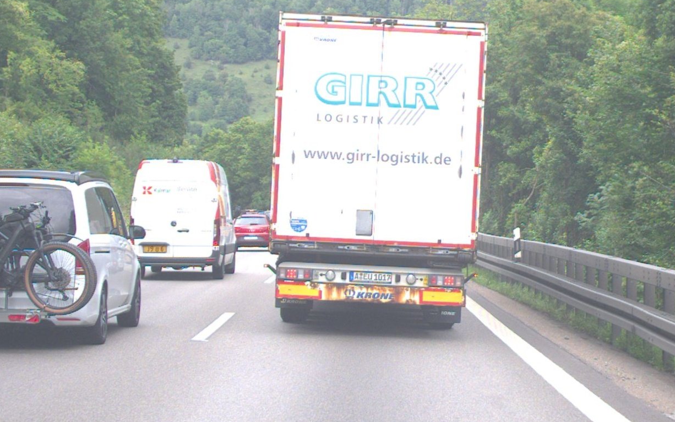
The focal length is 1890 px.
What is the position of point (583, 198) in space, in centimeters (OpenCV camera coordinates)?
(927, -48, 7095)

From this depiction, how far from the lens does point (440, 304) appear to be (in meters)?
22.6

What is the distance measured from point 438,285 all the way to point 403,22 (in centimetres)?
314

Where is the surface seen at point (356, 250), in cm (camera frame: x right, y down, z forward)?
(23, 47, 2236)

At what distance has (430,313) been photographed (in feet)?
79.2

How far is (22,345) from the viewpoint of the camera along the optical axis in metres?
18.5

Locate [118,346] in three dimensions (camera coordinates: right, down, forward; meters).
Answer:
(-2.38, 1.46, 20.56)

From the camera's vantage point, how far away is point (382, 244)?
73.2 feet

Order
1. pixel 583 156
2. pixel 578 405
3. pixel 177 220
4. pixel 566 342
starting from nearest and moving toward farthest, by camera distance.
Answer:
pixel 578 405 < pixel 566 342 < pixel 177 220 < pixel 583 156

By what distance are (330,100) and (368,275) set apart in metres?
2.15

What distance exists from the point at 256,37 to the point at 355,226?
98.2 inches

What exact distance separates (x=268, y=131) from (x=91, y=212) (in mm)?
3555

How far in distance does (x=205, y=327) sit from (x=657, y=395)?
27.4 feet

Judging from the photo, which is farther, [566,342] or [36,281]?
[566,342]

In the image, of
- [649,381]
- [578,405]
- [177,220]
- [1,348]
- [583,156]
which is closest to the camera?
[578,405]

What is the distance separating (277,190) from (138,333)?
2407 millimetres

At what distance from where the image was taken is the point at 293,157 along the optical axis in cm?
2243

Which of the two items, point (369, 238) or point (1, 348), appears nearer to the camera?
point (1, 348)

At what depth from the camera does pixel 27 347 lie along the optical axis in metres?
20.2

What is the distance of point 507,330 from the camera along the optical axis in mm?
25898

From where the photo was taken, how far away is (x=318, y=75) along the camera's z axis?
73.3ft

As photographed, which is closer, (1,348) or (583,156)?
(1,348)

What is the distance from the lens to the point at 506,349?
2201cm
